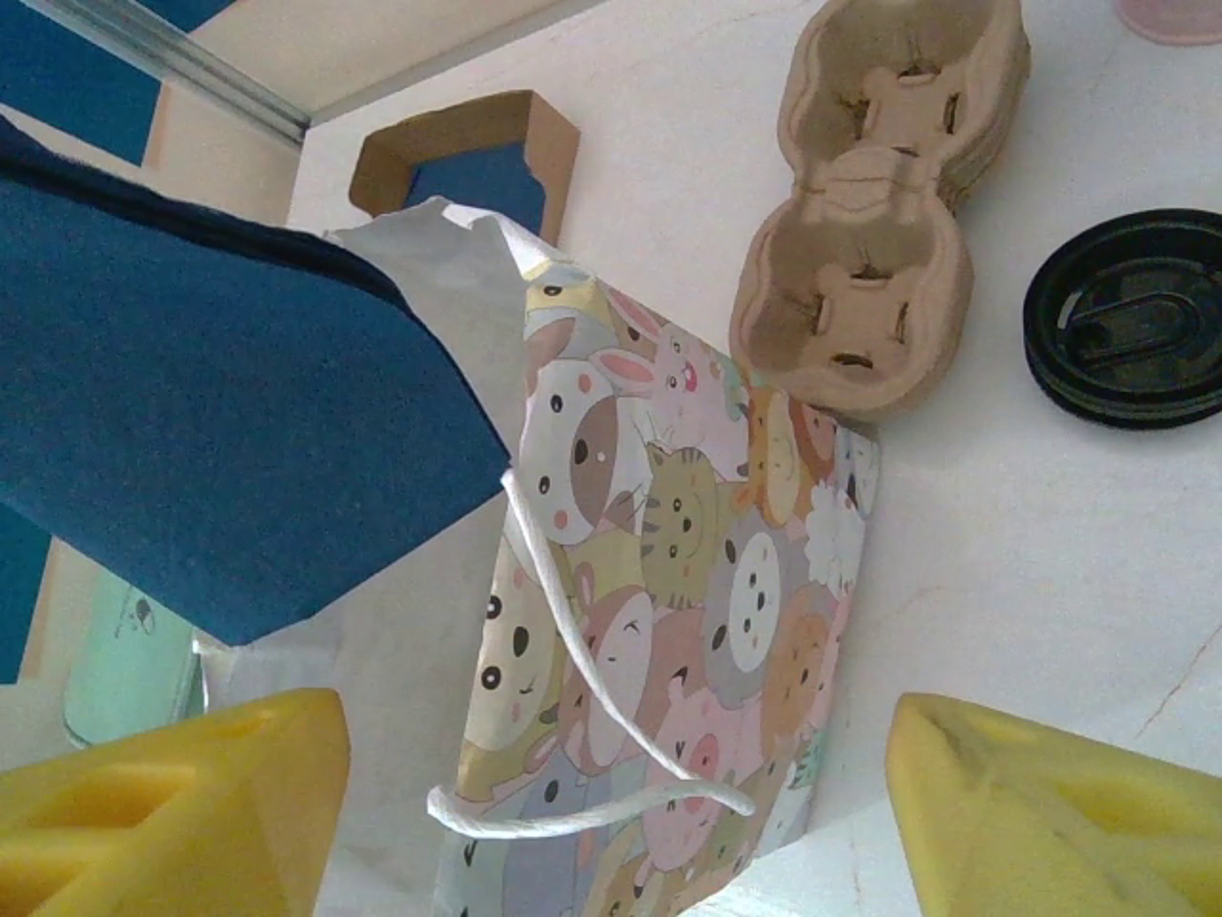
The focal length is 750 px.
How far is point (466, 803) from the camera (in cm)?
17.3
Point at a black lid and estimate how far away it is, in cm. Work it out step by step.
Pixel: (1121, 314)
Opposite edges: (1122, 216), (1122, 426)
Span in the image = 426 - 216 = 210 px
Real span ≈ 9.1 cm
Distance = focal length × real span / span in the image = 750 × 9.1 / 210 = 32.5 cm
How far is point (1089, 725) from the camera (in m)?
0.322
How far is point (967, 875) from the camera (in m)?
0.075
